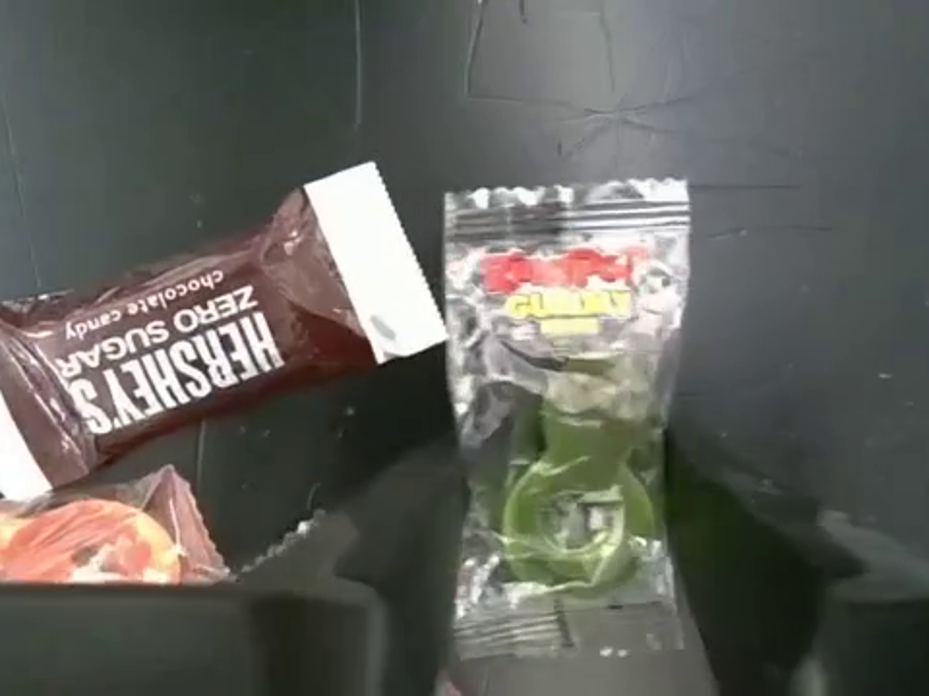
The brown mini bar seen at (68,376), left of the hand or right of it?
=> Left
